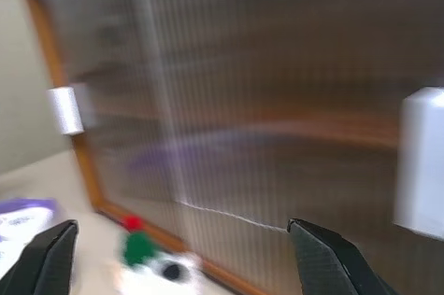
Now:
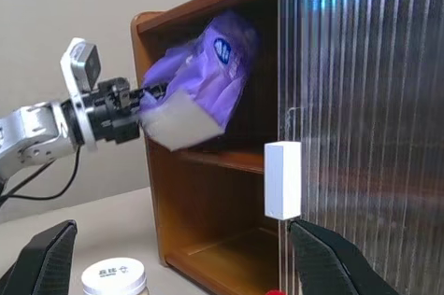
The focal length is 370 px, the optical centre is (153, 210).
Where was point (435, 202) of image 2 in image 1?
[231, 122]
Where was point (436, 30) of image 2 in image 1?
out of view
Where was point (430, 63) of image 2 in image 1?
[203, 4]
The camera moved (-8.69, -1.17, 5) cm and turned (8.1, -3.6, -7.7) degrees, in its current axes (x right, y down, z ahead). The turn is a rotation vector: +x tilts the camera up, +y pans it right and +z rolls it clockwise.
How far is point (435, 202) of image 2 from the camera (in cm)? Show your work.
In image 1: (231, 122)
Lens distortion: small
With the camera's turn undone = (231, 122) rotated by (-8.1, 3.6, 7.7) degrees = (261, 187)
Parallax in x = 261 - 435 = -174 px
Pixels from centre = 261 - 153 = 108 px
Depth = (focal length × move right - pixels from centre × move ahead) / parallax = (370 × (-8.69) - 108 × 5) / (-174) = (-3215.3 - 540) / (-174) = -3755.3 / (-174) = 21.6 cm
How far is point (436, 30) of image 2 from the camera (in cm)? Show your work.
In image 1: out of view, so can't triangulate
Depth ≈ 19.0 cm
